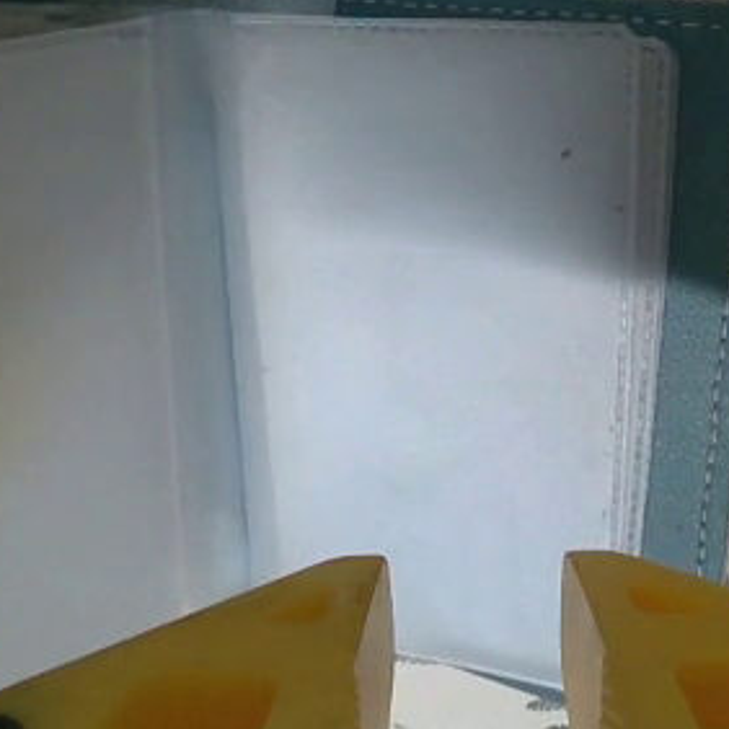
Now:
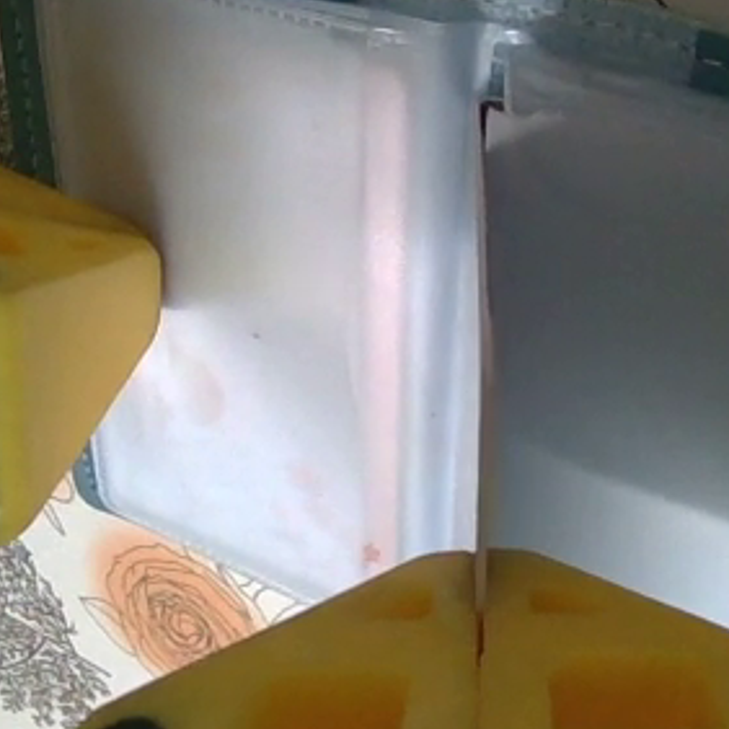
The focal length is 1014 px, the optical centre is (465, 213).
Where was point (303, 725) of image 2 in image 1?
on the gripper
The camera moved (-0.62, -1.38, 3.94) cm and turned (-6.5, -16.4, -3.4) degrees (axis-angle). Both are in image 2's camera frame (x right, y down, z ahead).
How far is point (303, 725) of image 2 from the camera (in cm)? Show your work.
Same point in image 1: it moves with the camera, so can't triangulate
Depth by eye ≈ 7.2 cm
